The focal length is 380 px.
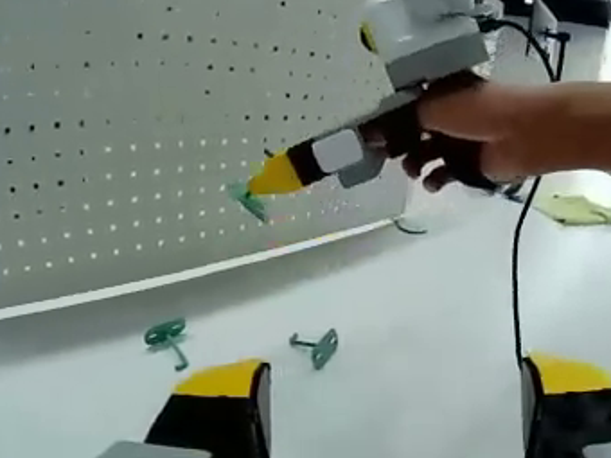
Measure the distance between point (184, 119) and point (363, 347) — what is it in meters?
0.28

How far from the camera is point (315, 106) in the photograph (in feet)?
1.48

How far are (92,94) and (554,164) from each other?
36.7 centimetres

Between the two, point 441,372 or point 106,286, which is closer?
point 441,372

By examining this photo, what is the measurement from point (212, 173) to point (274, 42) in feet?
0.51

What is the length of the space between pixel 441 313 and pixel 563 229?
18.95 inches

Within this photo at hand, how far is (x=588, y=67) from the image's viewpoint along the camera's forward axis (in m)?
3.88

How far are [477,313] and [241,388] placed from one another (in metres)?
0.37

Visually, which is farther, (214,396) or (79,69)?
(79,69)

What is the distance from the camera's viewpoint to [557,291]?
43.4 cm

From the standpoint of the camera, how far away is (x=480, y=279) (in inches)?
18.57

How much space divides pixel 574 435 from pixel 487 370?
0.950 ft

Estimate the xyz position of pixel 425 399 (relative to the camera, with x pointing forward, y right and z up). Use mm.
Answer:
(281, 91, -144)

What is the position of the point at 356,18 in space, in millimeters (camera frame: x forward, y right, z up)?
(431, 56, 268)

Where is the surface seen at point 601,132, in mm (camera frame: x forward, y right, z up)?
(154, 158, 50)

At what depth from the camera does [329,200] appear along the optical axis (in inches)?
20.81

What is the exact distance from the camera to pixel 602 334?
0.34 m

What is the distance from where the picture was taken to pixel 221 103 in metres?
0.38

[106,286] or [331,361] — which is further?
[106,286]

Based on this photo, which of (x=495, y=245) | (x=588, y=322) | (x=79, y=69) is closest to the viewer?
(x=79, y=69)

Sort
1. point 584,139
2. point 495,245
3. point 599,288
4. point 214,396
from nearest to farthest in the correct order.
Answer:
1. point 214,396
2. point 584,139
3. point 599,288
4. point 495,245

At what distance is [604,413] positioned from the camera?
6.0 cm

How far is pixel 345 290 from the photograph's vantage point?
440 mm
